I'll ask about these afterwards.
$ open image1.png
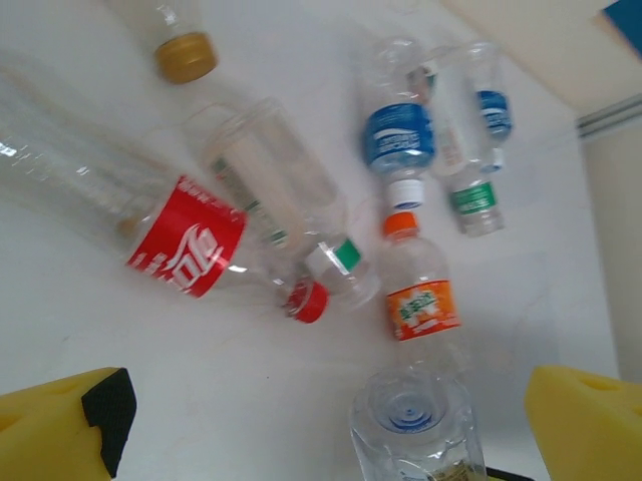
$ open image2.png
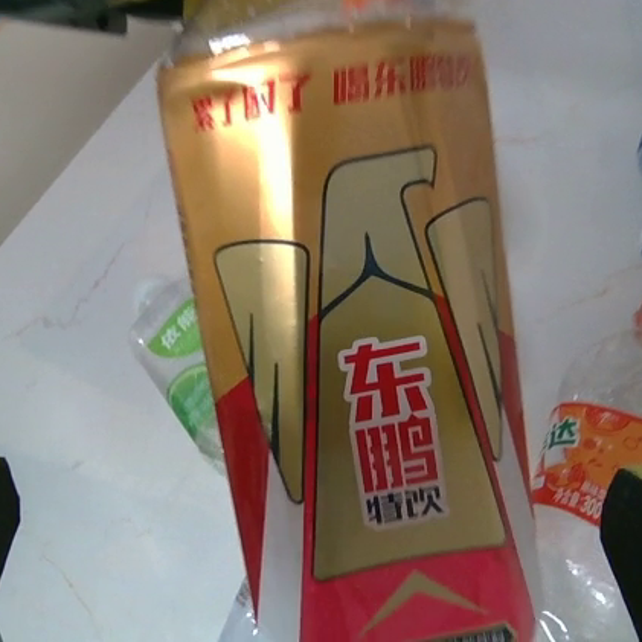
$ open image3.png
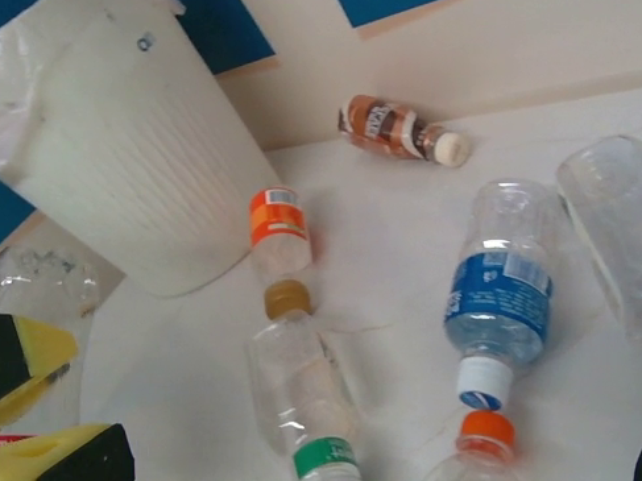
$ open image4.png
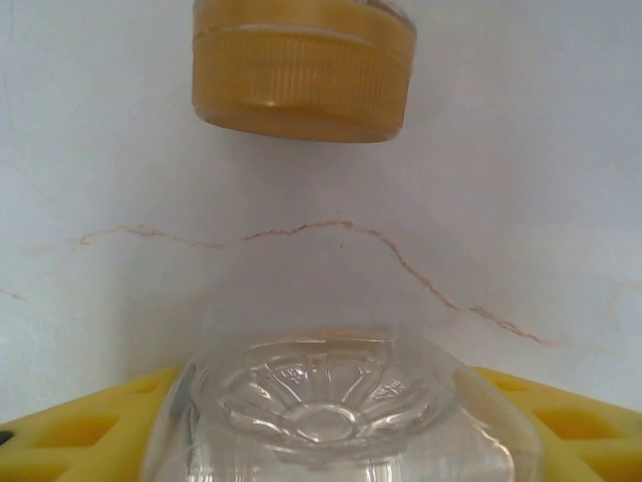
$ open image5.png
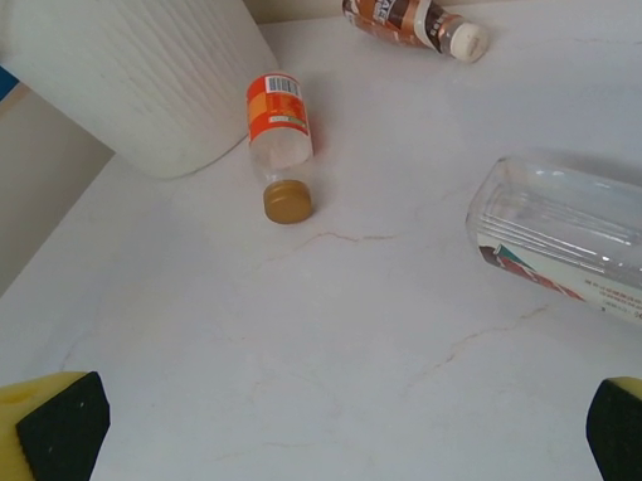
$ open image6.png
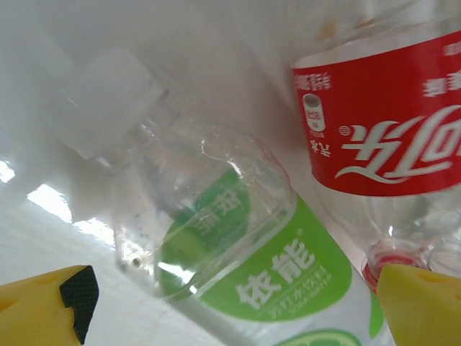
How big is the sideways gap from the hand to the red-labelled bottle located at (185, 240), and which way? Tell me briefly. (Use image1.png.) 7.5cm left to line up with the red-labelled bottle located at (185, 240).
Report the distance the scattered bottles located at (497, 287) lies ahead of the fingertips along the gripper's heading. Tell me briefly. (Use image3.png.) 20.0cm in the pointing direction.
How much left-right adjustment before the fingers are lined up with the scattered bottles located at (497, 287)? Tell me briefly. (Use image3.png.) It comes to 6.9cm right.
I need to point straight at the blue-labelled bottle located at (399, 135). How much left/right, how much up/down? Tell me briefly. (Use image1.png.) Shift 6.5cm right and 0.4cm up.
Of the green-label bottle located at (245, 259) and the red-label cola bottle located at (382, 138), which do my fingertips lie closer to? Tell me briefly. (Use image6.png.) That would be the green-label bottle.
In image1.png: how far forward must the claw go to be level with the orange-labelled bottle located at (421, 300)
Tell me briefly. 20.6cm along the approach axis.
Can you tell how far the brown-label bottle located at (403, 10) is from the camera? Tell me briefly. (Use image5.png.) Around 46.8cm.
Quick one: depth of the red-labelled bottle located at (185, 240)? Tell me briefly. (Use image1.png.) Estimated at 21.1cm.
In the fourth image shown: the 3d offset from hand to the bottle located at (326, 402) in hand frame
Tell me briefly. The move is 0.0cm left, 0.1cm down and 0.3cm back.
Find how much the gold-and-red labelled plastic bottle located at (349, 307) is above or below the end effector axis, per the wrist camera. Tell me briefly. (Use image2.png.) 2.1cm up relative to the gripper axis.
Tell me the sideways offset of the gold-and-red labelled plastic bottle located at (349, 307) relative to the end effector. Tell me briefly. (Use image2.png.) Should be 0.7cm right.
